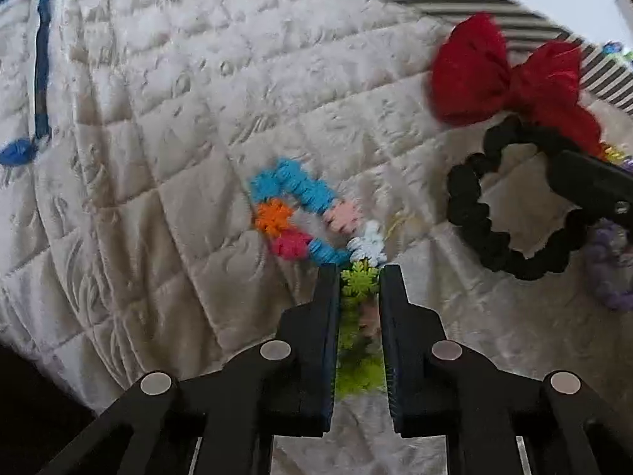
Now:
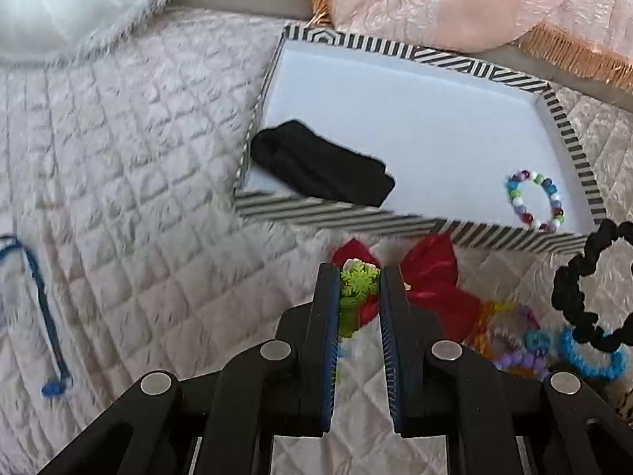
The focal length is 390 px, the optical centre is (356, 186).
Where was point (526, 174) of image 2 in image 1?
[619, 46]
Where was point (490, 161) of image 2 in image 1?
[586, 23]
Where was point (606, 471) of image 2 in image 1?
on the gripper
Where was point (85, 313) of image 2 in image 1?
[97, 55]
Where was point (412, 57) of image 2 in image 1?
out of view
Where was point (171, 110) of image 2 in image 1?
out of view
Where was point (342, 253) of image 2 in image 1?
[465, 27]
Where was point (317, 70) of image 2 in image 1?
out of view
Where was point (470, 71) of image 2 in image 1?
out of view
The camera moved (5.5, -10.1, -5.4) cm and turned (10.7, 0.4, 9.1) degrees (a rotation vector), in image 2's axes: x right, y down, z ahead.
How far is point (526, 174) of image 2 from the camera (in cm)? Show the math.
Same point in image 1: (619, 46)
Lens distortion: too large to triangulate
Estimated depth ≈ 36.8 cm
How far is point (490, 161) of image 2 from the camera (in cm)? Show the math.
Same point in image 1: (586, 23)
Lens distortion: too large to triangulate
Estimated depth ≈ 37.6 cm
